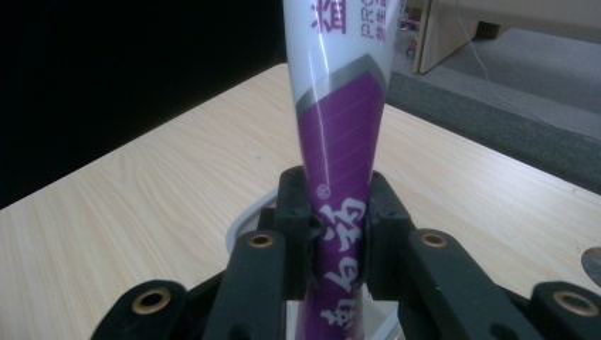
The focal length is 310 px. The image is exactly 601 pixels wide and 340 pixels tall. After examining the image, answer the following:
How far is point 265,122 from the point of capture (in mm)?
472

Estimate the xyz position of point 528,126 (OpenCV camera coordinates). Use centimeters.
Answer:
(98.1, -18.5, 131.5)

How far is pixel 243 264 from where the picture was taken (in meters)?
0.062

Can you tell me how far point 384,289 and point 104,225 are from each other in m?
0.387

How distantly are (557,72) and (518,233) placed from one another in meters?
1.749

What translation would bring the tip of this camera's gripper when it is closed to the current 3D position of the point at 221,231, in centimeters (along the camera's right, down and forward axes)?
(-9.6, 6.2, 23.0)

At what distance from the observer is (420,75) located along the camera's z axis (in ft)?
5.469

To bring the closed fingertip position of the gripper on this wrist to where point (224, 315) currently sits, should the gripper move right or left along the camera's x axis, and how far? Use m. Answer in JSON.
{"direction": "left", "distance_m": 0.021}

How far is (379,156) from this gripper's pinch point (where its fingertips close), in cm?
30.1

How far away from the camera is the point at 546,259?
28.3cm

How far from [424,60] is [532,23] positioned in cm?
47.9

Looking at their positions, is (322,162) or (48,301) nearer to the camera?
(322,162)

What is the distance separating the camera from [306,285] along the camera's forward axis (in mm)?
79

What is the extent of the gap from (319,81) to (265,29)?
865mm

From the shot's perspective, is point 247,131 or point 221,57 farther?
point 221,57

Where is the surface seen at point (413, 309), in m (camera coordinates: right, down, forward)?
(0.025, 0.031, 0.068)

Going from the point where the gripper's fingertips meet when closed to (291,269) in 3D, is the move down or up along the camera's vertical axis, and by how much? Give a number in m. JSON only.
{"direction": "down", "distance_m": 0.018}

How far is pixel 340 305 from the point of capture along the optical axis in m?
0.084

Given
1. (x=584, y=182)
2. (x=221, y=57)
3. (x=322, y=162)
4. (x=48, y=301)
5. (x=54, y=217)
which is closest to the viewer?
(x=322, y=162)

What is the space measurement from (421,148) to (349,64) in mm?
355

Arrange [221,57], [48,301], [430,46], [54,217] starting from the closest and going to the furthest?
[48,301], [54,217], [221,57], [430,46]

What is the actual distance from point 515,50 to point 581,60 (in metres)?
0.304

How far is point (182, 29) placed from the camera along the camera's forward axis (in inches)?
25.77

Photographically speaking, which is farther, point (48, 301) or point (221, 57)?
point (221, 57)

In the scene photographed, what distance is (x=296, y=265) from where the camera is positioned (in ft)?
0.252

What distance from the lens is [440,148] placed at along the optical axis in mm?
396

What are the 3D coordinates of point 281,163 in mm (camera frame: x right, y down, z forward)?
(-24, -8, 406)
